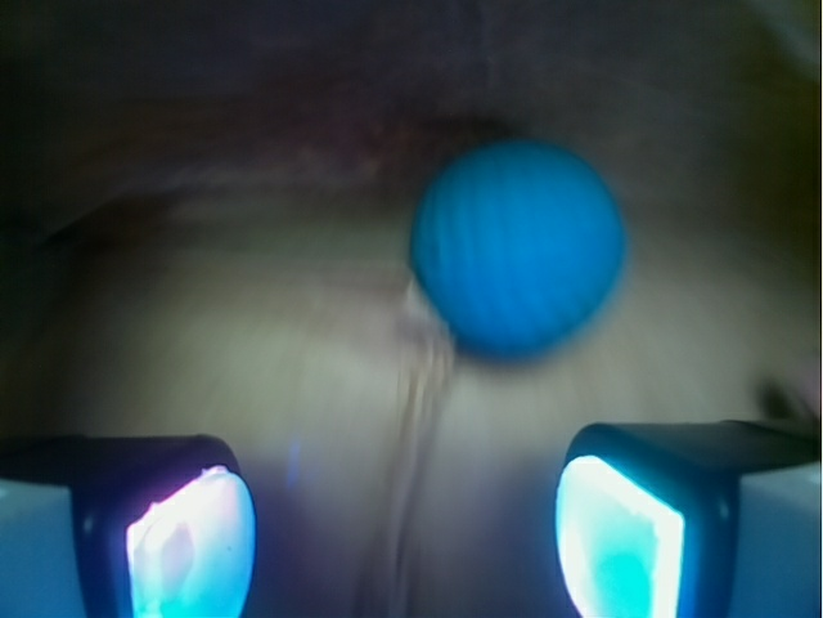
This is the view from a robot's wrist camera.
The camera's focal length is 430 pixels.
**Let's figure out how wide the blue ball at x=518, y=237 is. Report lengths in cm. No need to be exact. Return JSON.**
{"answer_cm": 4}

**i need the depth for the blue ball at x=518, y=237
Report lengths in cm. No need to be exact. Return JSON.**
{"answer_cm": 7}

